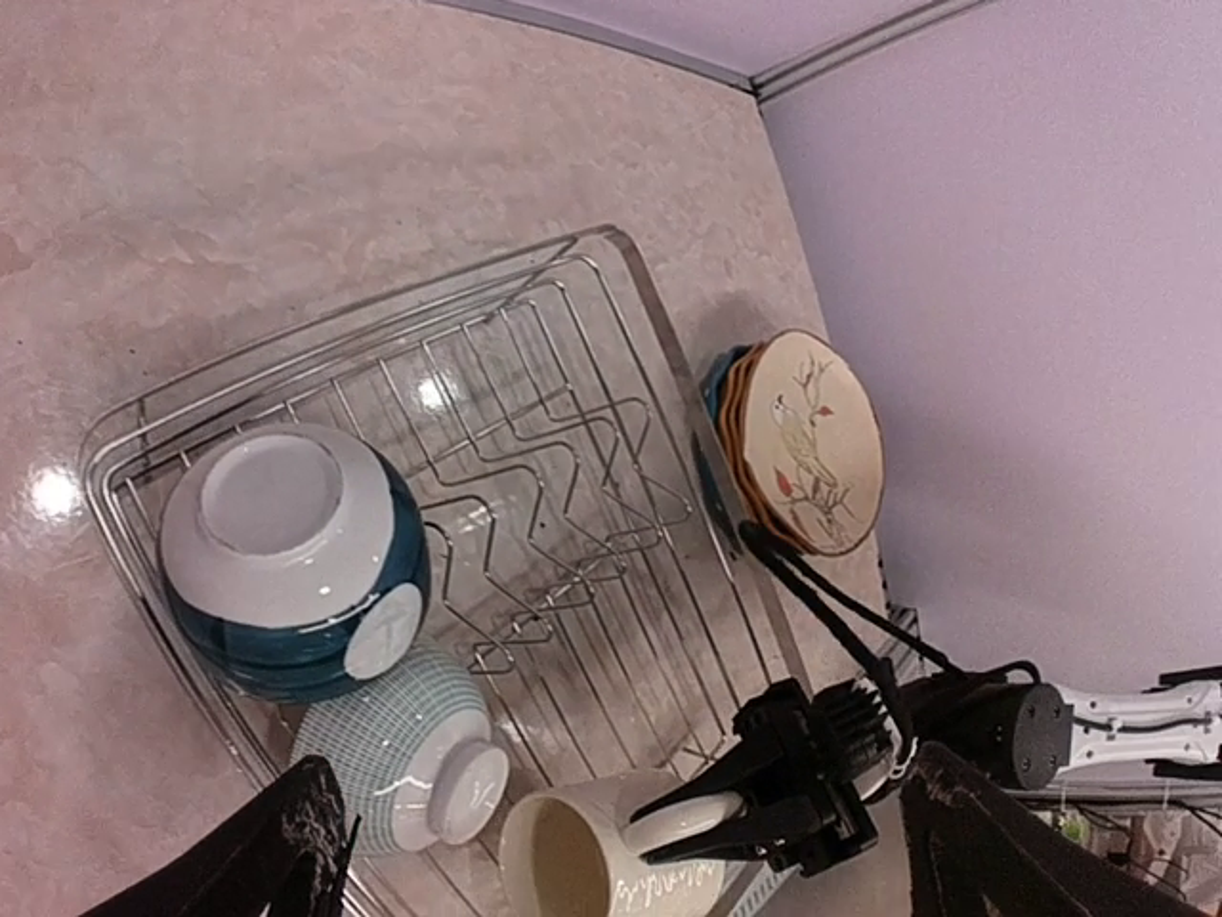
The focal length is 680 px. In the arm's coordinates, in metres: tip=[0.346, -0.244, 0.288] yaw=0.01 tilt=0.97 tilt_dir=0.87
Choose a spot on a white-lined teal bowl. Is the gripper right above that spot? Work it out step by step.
White-lined teal bowl: at (422, 772)
Where the gripper would land: (299, 684)
Offset right in the picture ≈ 0.051 m
Offset up in the picture ≈ -0.039 m
Picture right, in the arm's axes = (cos(yaw), sin(yaw)) = (cos(0.01), sin(0.01)) = (1.000, 0.010)
Picture up, in the arm's axes = (-sin(yaw), cos(yaw)) = (-0.010, 1.000)
Move = offset right × picture right + offset up × picture up = 0.051 × (1.000, 0.010) + (-0.039) × (-0.010, 1.000) = (0.051, -0.038) m
Goal = tip + move = (0.346, -0.244) + (0.051, -0.038) = (0.397, -0.282) m
Length of the move = √(0.051² + (-0.038)²) = 0.064 m
Lined up (within 0.02 m)? 0.064 ≥ 0.02, so no
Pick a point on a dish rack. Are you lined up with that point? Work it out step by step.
Dish rack: at (524, 386)
Where the gripper would land: (299, 684)
Offset right in the picture ≈ 0.177 m
Offset up in the picture ≈ 0.172 m
Picture right, in the arm's axes = (cos(yaw), sin(yaw)) = (cos(0.01), sin(0.01)) = (1.000, 0.010)
Picture up, in the arm's axes = (-sin(yaw), cos(yaw)) = (-0.010, 1.000)
Move = offset right × picture right + offset up × picture up = 0.177 × (1.000, 0.010) + 0.172 × (-0.010, 1.000) = (0.175, 0.174) m
Goal = tip + move = (0.346, -0.244) + (0.175, 0.174) = (0.521, -0.070) m
Length of the move = √(0.175² + 0.174²) = 0.247 m
Lined up (within 0.02 m)? 0.247 ≥ 0.02, so no
